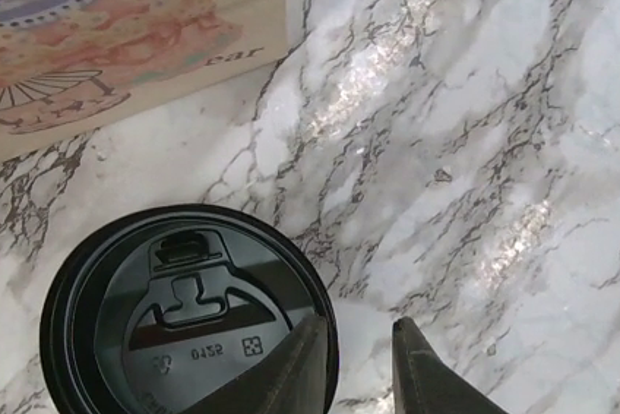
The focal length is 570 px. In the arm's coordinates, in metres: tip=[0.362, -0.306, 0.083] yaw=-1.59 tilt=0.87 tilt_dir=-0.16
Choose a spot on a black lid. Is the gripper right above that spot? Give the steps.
Black lid: at (176, 296)
Where the gripper would land: (336, 306)
Offset right in the image ≈ -0.054 m
Offset up in the image ≈ 0.006 m
Image right, in the arm's axes = (cos(yaw), sin(yaw)) = (cos(-1.59), sin(-1.59)) = (-0.019, -1.000)
Image up, in the arm's axes = (-sin(yaw), cos(yaw)) = (1.000, -0.019)
Move = offset right × image right + offset up × image up = -0.054 × (-0.019, -1.000) + 0.006 × (1.000, -0.019) = (0.007, 0.054) m
Target = tip + move = (0.362, -0.306) + (0.007, 0.054) = (0.369, -0.252) m
Distance to move = √(0.007² + 0.054²) = 0.054 m
Lined up (within 0.02 m)? 0.054 ≥ 0.02, so no
